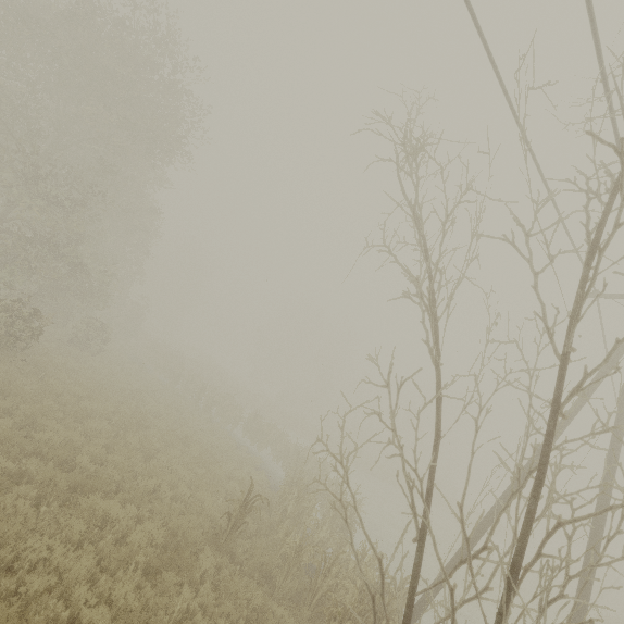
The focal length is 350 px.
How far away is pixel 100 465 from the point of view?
10.4 m

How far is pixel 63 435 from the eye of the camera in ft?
34.5

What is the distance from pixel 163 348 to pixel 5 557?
99.7 ft

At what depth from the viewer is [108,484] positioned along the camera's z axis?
9415 mm

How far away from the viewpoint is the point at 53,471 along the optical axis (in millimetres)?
7961

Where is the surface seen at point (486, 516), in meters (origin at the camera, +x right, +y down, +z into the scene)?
(5.07, 5.92, 10.03)

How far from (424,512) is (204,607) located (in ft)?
17.3

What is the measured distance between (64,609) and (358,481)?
29649 millimetres

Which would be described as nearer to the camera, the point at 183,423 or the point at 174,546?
the point at 174,546

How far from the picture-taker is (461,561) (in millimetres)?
4253

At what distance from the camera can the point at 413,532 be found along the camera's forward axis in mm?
24857

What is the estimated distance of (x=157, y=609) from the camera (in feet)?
21.4

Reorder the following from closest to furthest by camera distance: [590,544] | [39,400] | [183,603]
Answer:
[183,603], [590,544], [39,400]

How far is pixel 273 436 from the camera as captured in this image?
22078 millimetres

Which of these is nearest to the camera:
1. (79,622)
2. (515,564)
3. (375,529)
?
(515,564)

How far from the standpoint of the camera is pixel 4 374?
12339 mm

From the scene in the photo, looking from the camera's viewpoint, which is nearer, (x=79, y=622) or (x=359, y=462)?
(x=79, y=622)

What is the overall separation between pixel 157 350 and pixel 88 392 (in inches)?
655

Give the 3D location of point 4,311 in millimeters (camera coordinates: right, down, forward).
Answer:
(-11836, -36, 13954)

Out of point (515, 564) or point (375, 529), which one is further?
point (375, 529)

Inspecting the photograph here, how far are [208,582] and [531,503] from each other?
280 inches

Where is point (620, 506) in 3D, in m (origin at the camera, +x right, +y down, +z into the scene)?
(2.85, 1.79, 3.14)
